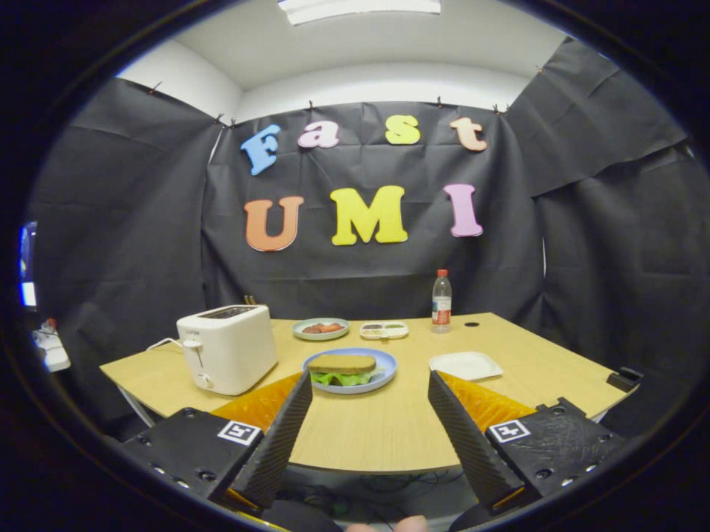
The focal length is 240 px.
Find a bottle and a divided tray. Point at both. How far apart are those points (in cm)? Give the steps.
Bottle: pixel (441, 301), depth ≈ 72.6 cm
Divided tray: pixel (383, 329), depth ≈ 78.3 cm
Offset across the image ≈ 21.5 cm
Depth offset = 78.3 - 72.6 = 5.7 cm
Straight-line distance = √(offset across the image² + depth offset²) = √(21.5² + 5.7²) = 22.2 cm
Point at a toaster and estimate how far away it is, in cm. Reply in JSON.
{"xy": [228, 349], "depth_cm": 32.7}
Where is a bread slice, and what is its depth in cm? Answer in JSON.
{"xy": [342, 363], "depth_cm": 44.3}
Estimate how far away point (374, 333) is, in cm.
73.9
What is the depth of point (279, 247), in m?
1.09
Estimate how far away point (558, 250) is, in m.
0.85
